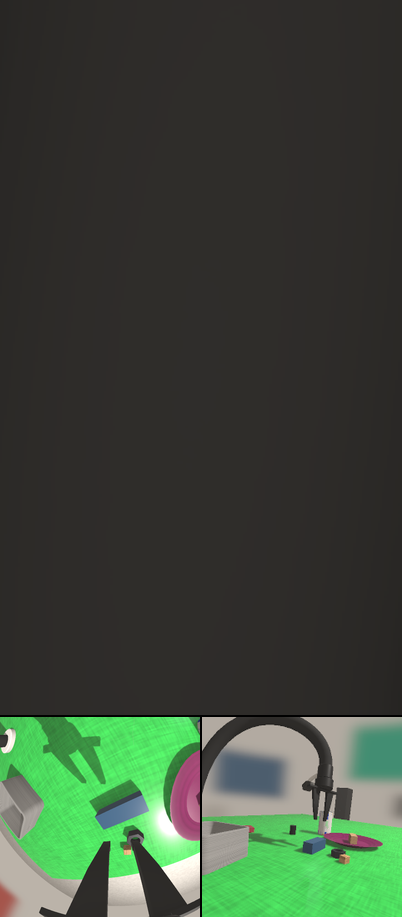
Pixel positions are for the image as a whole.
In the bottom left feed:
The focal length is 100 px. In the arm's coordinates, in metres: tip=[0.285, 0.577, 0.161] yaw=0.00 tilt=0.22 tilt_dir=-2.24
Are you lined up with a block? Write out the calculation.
Block: pixel (122, 810)
Where the gripper would land: (123, 818)
Gap right in the picture ≈ -0.002 m
Gap up in the picture ≈ 0.017 m
Picture right, in the arm's axes = (cos(yaw), sin(yaw)) = (cos(0.00), sin(0.00)) = (1.000, 0.000)
Picture up, in the arm's axes = (-sin(yaw), cos(yaw)) = (0.000, 1.000)
Move = gap right × picture right + gap up × picture up = -0.002 × (1.000, 0.000) + 0.017 × (0.000, 1.000) = (-0.002, 0.017) m
Goal = tip + move = (0.285, 0.577) + (-0.002, 0.017) = (0.283, 0.594) m
Length of the move = √((-0.002)² + 0.017²) = 0.017 m
Lined up (within 0.02 m)? 0.017 < 0.02, so yes
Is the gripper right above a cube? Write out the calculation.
Cube: pixel (127, 850)
Where the gripper would land: (123, 818)
Gap right in the picture ≈ 0.015 m
Gap up in the picture ≈ -0.103 m
Picture right, in the arm's axes = (cos(yaw), sin(yaw)) = (cos(0.00), sin(0.00)) = (1.000, 0.000)
Picture up, in the arm's axes = (-sin(yaw), cos(yaw)) = (0.000, 1.000)
Move = gap right × picture right + gap up × picture up = 0.015 × (1.000, 0.000) + (-0.103) × (0.000, 1.000) = (0.015, -0.103) m
Goal = tip + move = (0.285, 0.577) + (0.015, -0.103) = (0.300, 0.474) m
Length of the move = √(0.015² + (-0.103)²) = 0.104 m
Lined up (within 0.02 m)? 0.104 ≥ 0.02, so no
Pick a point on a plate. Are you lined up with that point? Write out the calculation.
Plate: pixel (196, 790)
Where the gripper would land: (123, 818)
Gap right in the picture ≈ 0.168 m
Gap up in the picture ≈ 0.064 m
Picture right, in the arm's axes = (cos(yaw), sin(yaw)) = (cos(0.00), sin(0.00)) = (1.000, 0.000)
Picture up, in the arm's axes = (-sin(yaw), cos(yaw)) = (0.000, 1.000)
Move = gap right × picture right + gap up × picture up = 0.168 × (1.000, 0.000) + 0.064 × (0.000, 1.000) = (0.168, 0.064) m
Goal = tip + move = (0.285, 0.577) + (0.168, 0.064) = (0.453, 0.641) m
Length of the move = √(0.168² + 0.064²) = 0.180 m
Lined up (within 0.02 m)? 0.180 ≥ 0.02, so no
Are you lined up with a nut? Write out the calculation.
Nut: pixel (134, 834)
Where the gripper would land: (123, 818)
Gap right in the picture ≈ 0.028 m
Gap up in the picture ≈ -0.050 m
Picture right, in the arm's axes = (cos(yaw), sin(yaw)) = (cos(0.00), sin(0.00)) = (1.000, 0.000)
Picture up, in the arm's axes = (-sin(yaw), cos(yaw)) = (0.000, 1.000)
Move = gap right × picture right + gap up × picture up = 0.028 × (1.000, 0.000) + (-0.050) × (0.000, 1.000) = (0.028, -0.050) m
Goal = tip + move = (0.285, 0.577) + (0.028, -0.050) = (0.313, 0.527) m
Length of the move = √(0.028² + (-0.050)²) = 0.057 m
Lined up (within 0.02 m)? 0.057 ≥ 0.02, so no
